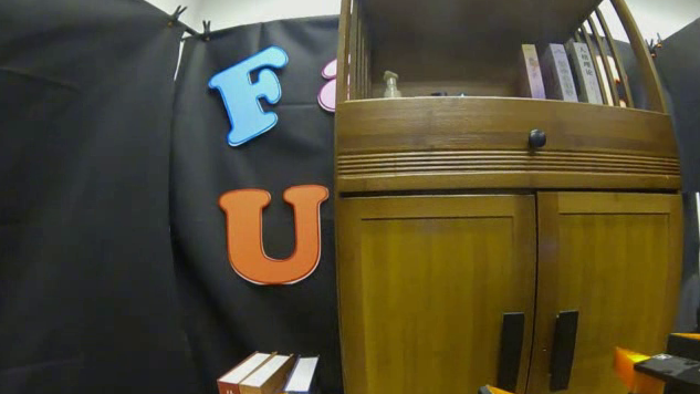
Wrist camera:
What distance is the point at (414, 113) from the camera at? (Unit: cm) 46.3 cm.
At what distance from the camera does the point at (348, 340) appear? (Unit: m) 0.441 m.
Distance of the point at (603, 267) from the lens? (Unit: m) 0.391 m.
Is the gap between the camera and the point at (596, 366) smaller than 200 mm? No.
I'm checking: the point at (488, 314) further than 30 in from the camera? No.
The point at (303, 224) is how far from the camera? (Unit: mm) 908 mm.
